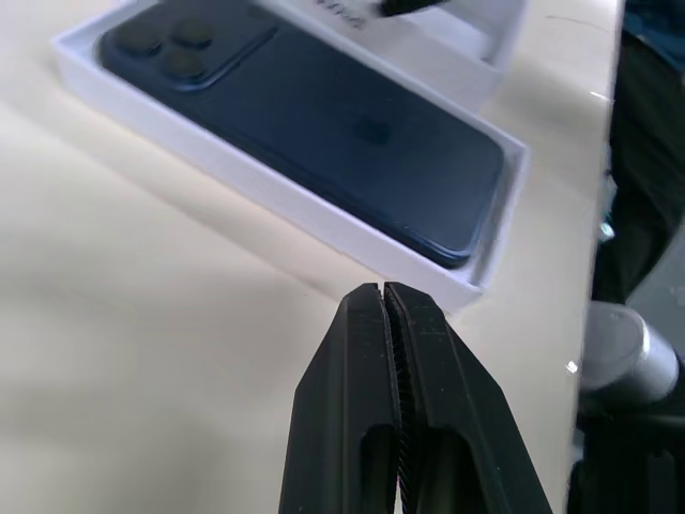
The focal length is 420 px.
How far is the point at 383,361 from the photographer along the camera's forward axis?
0.067m

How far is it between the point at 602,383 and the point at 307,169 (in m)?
0.295

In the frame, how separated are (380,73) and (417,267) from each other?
97 millimetres

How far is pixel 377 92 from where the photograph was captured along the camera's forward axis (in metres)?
0.180

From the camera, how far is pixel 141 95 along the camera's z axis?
141mm

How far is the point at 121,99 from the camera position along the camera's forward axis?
14.3 centimetres

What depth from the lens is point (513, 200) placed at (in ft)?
0.601

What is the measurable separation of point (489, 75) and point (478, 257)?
0.129m

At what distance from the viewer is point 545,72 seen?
0.866 ft

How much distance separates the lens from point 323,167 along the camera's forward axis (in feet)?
0.481

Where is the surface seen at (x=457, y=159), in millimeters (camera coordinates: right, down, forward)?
(47, -41, 174)

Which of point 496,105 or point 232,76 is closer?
point 232,76

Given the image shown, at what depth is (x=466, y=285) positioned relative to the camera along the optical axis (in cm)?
14.1

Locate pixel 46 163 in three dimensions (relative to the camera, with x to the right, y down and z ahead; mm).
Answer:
(-97, -31, 137)

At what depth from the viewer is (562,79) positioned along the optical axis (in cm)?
26.7

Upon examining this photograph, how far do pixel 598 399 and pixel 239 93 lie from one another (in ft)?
1.082

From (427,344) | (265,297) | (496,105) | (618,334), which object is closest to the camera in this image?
(427,344)

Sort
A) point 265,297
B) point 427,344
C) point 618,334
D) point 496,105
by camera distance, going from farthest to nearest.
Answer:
point 618,334
point 496,105
point 265,297
point 427,344

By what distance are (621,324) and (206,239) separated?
0.328m

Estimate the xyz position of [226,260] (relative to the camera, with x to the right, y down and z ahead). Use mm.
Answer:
(-38, 1, 138)

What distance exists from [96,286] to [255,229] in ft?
0.169

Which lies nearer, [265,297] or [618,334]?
[265,297]

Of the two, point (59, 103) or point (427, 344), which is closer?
point (427, 344)
